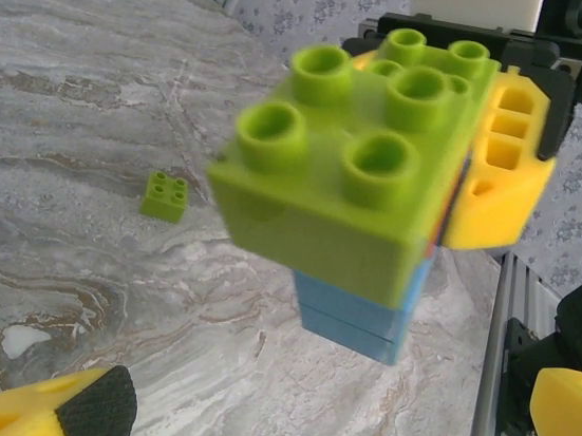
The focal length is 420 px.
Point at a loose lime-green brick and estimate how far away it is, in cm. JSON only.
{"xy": [165, 196], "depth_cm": 32.9}
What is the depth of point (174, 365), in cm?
26.4
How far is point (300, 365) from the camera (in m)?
0.321
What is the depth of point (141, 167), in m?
0.362
